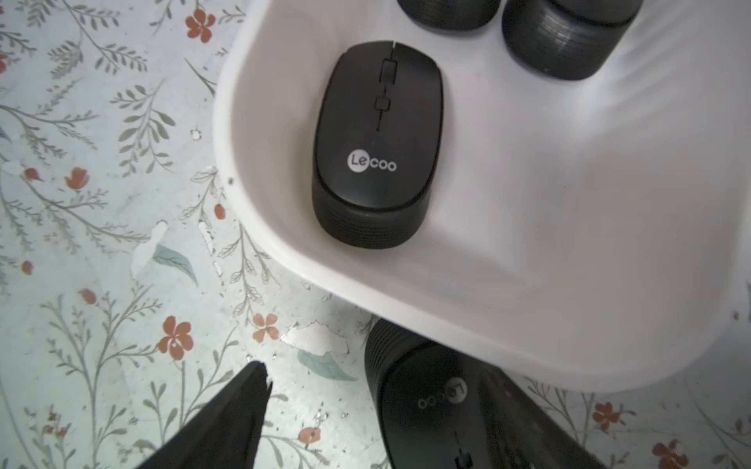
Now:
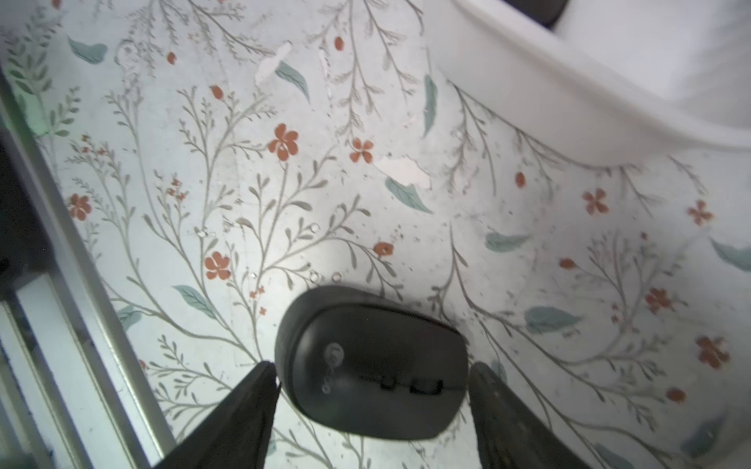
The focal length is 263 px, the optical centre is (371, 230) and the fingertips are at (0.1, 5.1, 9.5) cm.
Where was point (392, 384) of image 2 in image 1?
out of view
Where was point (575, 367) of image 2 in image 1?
out of view
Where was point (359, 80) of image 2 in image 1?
[248, 247]
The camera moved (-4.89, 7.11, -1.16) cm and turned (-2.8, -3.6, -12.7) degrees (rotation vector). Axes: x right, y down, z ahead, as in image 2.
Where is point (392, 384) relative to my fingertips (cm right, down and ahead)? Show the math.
Same point in image 1: out of view, so can't triangulate
Estimated depth ≈ 11.9 cm
Right of the camera ≈ 0.9 cm
Down from the camera ≈ 6.5 cm
From the fingertips = (right, down, depth) − fingertips = (0.9, 6.5, 11.9) − (0.1, 5.1, 9.5) = (0.8, 1.4, 2.4) cm
Would the fingertips close on that exact spot? no
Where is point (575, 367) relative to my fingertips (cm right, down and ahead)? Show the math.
Same point in image 1: out of view, so can't triangulate
Estimated depth ≈ 14.2 cm
Right of the camera ≈ 11.0 cm
Down from the camera ≈ 7.0 cm
From the fingertips = (right, down, depth) − fingertips = (11.0, 7.0, 14.2) − (0.1, 5.1, 9.5) = (10.9, 1.9, 4.7) cm
Would the fingertips close on that exact spot? no
